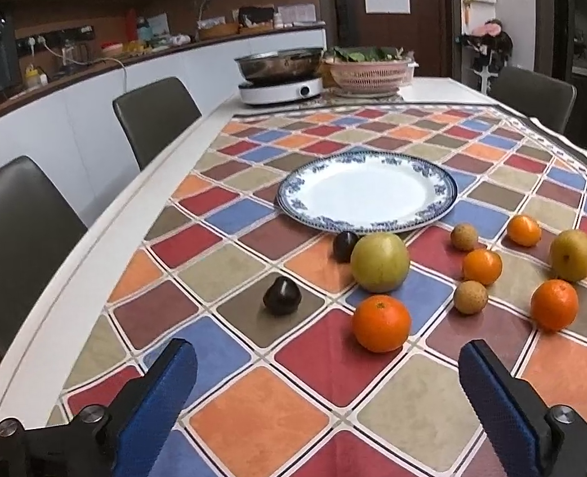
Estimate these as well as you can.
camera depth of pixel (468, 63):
1988mm
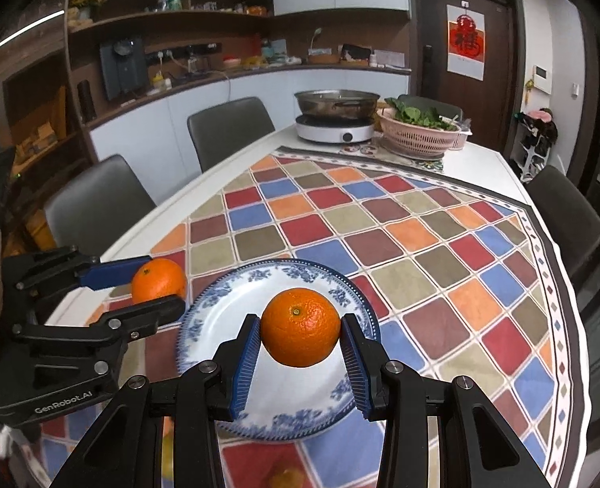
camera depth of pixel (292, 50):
1676mm
